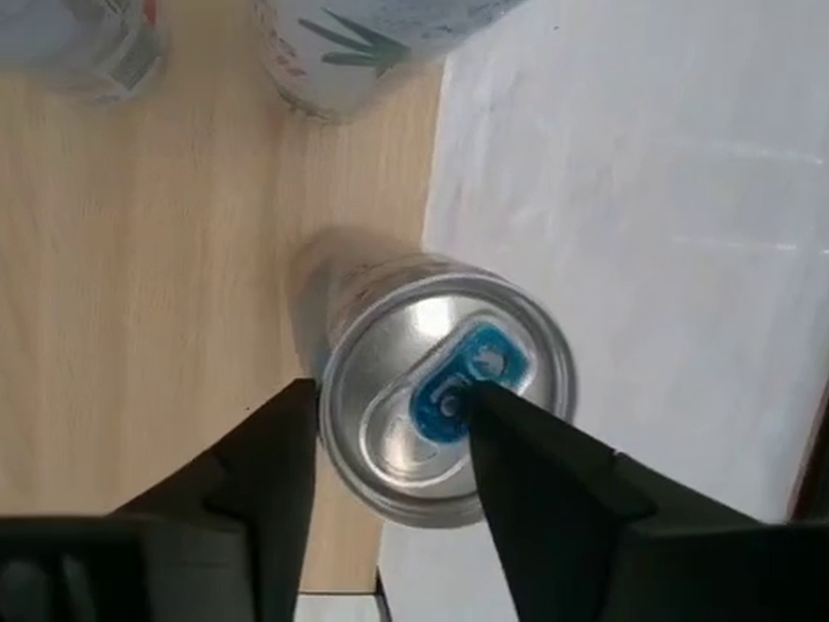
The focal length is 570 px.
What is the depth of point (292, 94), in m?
0.188
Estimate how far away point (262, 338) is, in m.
0.241
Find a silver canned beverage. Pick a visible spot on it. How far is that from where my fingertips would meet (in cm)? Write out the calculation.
Where the fingertips would meet: pixel (397, 405), depth ≈ 10.9 cm
Silver canned beverage: pixel (418, 327), depth ≈ 11.2 cm
Ahead = object depth − fingertip depth = 11.2 − 10.9 = 0.3 cm
Right of the fingertips ≈ 0.4 cm
Down from the fingertips ≈ -1.5 cm
Straight-line distance = √(ahead² + right² + down²) = √(0.3² + 0.4² + (-1.5)²) = 1.6 cm
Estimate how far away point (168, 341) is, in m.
0.236
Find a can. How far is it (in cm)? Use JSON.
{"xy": [76, 36], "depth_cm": 13.7}
